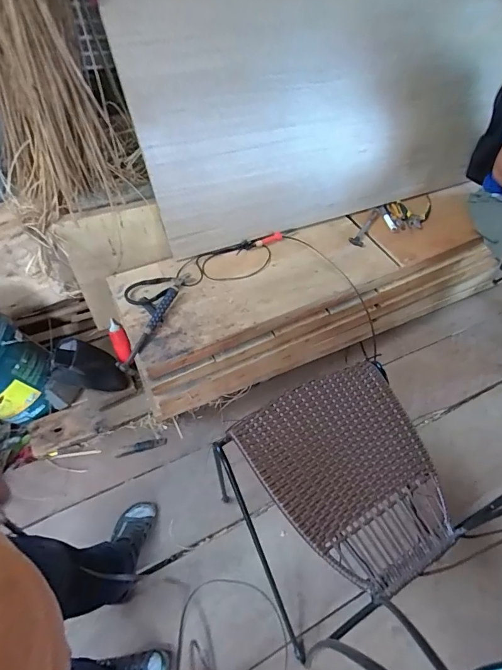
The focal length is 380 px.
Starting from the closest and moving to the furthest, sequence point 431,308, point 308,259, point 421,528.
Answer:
1. point 421,528
2. point 308,259
3. point 431,308

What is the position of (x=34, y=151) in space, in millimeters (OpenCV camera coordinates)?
(-590, -510, 1136)

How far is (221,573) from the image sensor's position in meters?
1.00

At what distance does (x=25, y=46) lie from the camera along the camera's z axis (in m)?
0.99

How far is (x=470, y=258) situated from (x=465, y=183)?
37.2cm

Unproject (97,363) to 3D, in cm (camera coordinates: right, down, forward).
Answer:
(-51.1, 9.9, 136.0)

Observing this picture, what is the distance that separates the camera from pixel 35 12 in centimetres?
94.9

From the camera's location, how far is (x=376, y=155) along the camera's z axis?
57.37 inches

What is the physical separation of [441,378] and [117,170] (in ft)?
4.50

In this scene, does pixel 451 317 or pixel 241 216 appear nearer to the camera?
pixel 241 216

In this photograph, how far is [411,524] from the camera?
2.220ft

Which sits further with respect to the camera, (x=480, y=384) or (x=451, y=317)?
(x=451, y=317)

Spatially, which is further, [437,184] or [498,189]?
[437,184]

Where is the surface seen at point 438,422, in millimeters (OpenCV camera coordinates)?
(694, 320, 1299)

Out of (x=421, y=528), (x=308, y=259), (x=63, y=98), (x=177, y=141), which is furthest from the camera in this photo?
(x=308, y=259)

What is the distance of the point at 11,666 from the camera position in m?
0.27

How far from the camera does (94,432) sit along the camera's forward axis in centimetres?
132.6

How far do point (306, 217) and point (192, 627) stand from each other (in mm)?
1346

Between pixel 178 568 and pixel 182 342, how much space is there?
2.031ft

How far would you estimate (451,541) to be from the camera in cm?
66.0

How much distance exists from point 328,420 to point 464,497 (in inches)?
23.52

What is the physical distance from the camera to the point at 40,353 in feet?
4.35

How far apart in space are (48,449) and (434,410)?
1.34 meters
